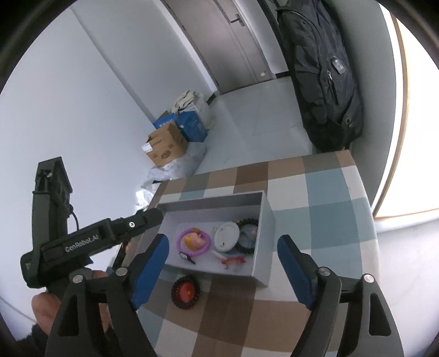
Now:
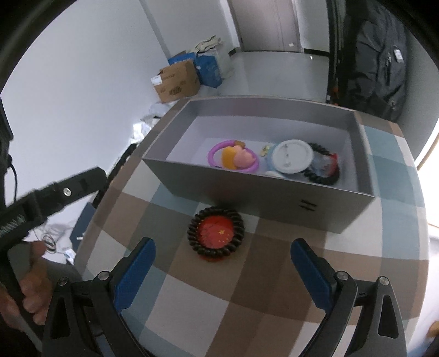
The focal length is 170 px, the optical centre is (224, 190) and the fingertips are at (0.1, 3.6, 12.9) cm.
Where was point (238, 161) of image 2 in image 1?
[194, 245]
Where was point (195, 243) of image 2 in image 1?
[175, 300]
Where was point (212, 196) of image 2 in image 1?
[183, 270]
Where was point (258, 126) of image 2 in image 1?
[205, 215]
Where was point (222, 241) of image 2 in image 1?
[189, 298]
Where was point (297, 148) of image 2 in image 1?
[229, 229]
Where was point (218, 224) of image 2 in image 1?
[187, 287]
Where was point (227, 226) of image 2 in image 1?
[191, 288]
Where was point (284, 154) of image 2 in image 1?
[221, 236]
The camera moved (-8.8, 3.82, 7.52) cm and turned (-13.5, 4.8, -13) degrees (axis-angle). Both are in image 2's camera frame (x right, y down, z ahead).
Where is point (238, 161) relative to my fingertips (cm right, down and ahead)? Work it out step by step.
Same point in image 1: (194, 245)
Lens distortion: small
With the camera's turn undone = (194, 245) rotated by (13.5, -4.8, 13) degrees = (174, 195)
Disparity in x = 174 − 238 = -64 px
Pixels from centre = 174 − 224 = -50 px
Depth = (focal length × move right − pixels from centre × move ahead) ÷ disparity = (170 × (-8.8) − (-50) × 7.52) ÷ (-64) = (-1496 − (-376)) ÷ (-64) = -1120 ÷ (-64) = 17.5 cm
Right of the camera = (x − centre x) × depth ÷ focal length = (238 − 224) × 17.5 ÷ 170 = 1.4 cm
Down from the camera = (y − centre y) × depth ÷ focal length = (161 − 190) × 17.5 ÷ 170 = -3.0 cm
Offset = (right, down, depth) − fingertips = (1.4, -3.0, 17.5) − (0.1, 3.6, 12.9) = (1.3, -6.6, 4.6) cm
If I closed now, would that point be between the fingertips? no
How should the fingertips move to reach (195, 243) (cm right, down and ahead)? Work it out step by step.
Same point in image 1: (175, 300)
Lens distortion: too large to triangulate
Depth ≈ 13.7 cm
Right of the camera ≈ -2.4 cm
Down from the camera ≈ 4.5 cm
Offset = (right, down, depth) − fingertips = (-2.4, 4.5, 13.7) − (0.1, 3.6, 12.9) = (-2.5, 0.9, 0.8) cm
If I closed now, would that point be between the fingertips? maybe
